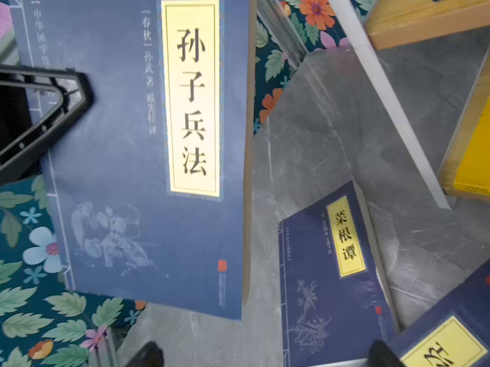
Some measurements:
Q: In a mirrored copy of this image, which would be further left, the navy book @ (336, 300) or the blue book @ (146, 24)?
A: the navy book
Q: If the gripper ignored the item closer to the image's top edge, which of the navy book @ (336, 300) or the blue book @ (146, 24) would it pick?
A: the navy book
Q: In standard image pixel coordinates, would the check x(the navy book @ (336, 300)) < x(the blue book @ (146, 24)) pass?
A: no
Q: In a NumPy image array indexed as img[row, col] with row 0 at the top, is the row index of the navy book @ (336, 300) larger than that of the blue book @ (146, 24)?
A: yes
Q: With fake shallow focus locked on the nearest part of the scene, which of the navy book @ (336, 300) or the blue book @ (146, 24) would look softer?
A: the navy book
